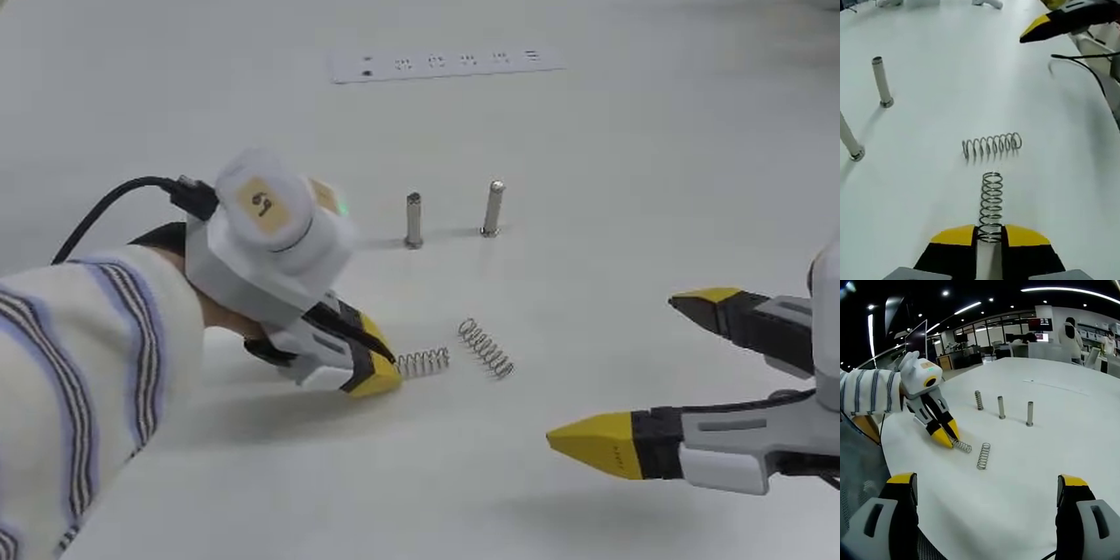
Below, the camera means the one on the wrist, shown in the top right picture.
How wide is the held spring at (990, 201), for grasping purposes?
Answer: 1.7 cm
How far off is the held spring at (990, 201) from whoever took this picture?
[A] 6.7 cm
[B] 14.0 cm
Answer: B
